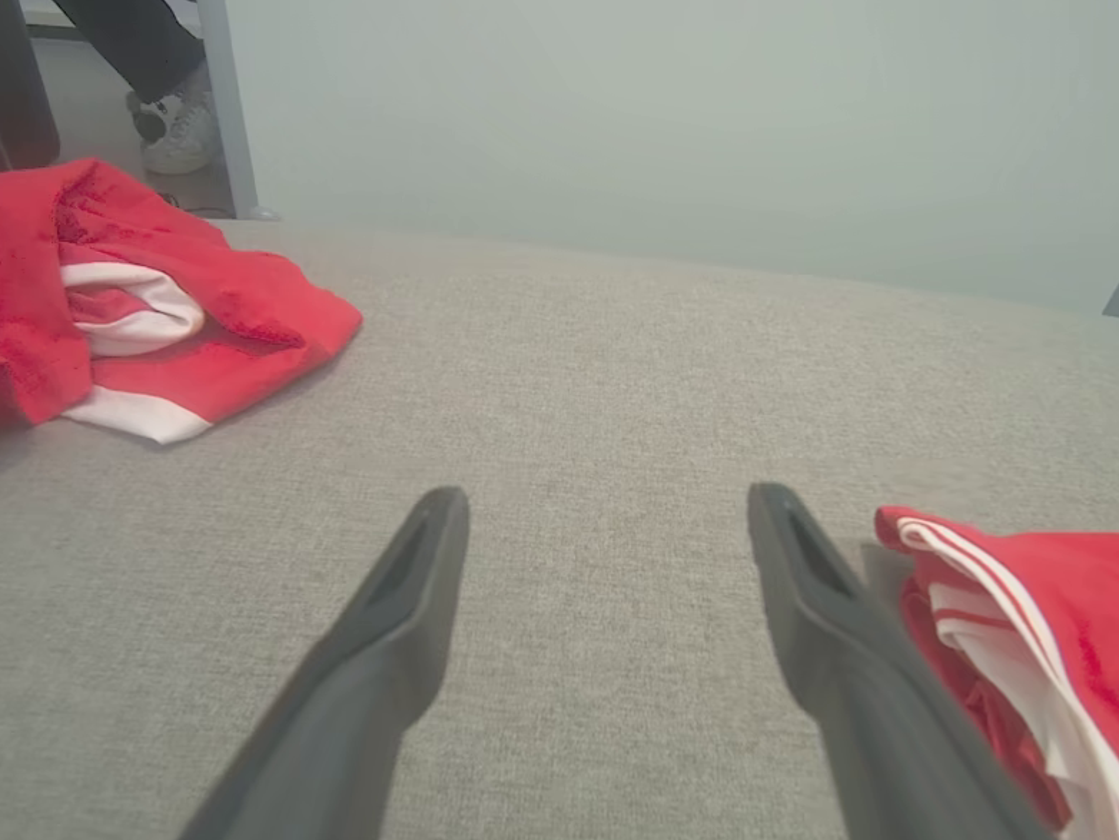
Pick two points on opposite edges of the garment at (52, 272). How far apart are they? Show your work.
Actual size ≈ 10.0 cm
Edges: (28, 170), (88, 421)
Size in the image = sqrt((88 - 28)^2 + (421 - 170)^2) = 258 px
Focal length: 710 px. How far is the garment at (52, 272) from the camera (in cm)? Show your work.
Distance = focal length * actual size / size in the image = 710 * 10.0 / 258 = 27.5 cm
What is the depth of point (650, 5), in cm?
63.5
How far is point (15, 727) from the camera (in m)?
0.178
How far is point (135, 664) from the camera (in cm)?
19.4
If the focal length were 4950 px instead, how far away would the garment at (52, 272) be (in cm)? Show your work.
Distance = focal length * actual size / size in the image = 4950 * 10.0 / 258 = 191.9 cm
